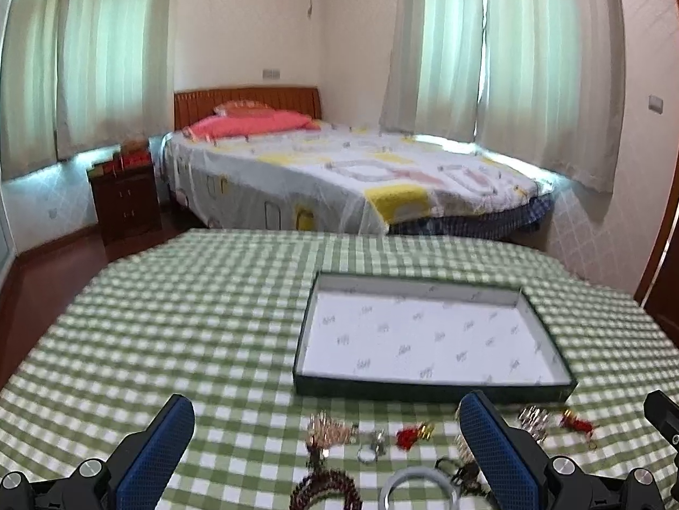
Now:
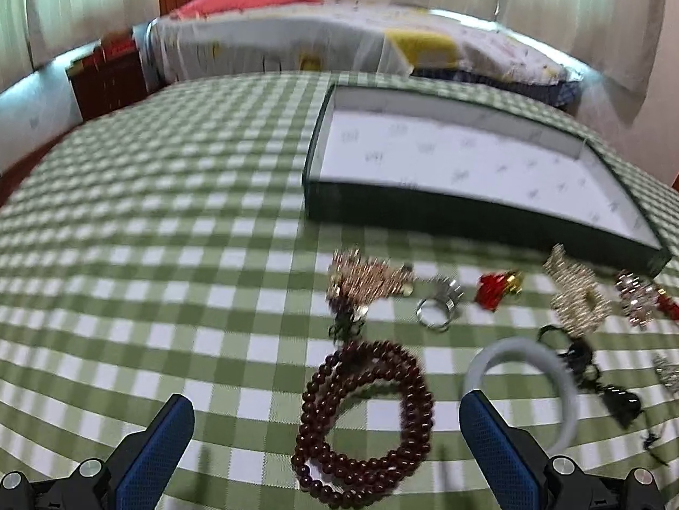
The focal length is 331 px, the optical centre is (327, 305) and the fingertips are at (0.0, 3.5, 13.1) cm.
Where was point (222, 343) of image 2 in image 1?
[246, 467]
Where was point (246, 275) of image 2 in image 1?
[258, 427]
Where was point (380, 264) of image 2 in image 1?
[338, 424]
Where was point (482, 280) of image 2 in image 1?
[399, 433]
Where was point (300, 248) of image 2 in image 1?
[291, 413]
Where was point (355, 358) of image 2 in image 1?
[318, 478]
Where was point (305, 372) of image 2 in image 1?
[292, 484]
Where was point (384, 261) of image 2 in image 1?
[341, 421]
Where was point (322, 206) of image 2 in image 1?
[305, 387]
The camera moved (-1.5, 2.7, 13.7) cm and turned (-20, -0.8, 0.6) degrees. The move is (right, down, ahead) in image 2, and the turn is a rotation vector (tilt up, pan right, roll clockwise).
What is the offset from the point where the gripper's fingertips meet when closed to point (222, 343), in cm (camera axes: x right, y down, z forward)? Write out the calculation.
Same point in image 1: (246, 467)
Lens distortion: too large to triangulate
Depth by eye ≈ 15.9 cm
Right of the camera ≈ -5.3 cm
Down from the camera ≈ 1.9 cm
Offset = (right, down, depth) - fingertips = (-5.3, 1.9, 15.9) - (0.0, 3.5, 13.1) = (-5.3, -1.6, 2.8) cm
Between the fingers? no
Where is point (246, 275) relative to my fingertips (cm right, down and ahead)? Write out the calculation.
Same point in image 1: (258, 427)
Lens distortion: too large to triangulate
Depth by eye ≈ 18.4 cm
Right of the camera = (x - centre x) * depth / focal length = (246 - 327) * 18.4 / 331 = -4.5 cm
Down from the camera = (y - centre y) * depth / focal length = (275 - 305) * 18.4 / 331 = -1.7 cm
Offset = (right, down, depth) - fingertips = (-4.5, -1.7, 18.4) - (0.0, 3.5, 13.1) = (-4.5, -5.2, 5.3) cm
Between the fingers? no
